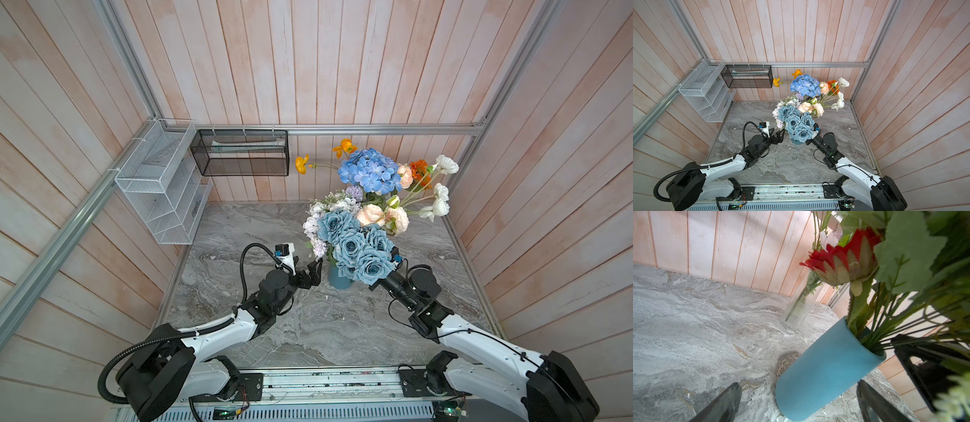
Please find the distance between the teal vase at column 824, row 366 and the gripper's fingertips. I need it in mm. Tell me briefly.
roughly 92 mm

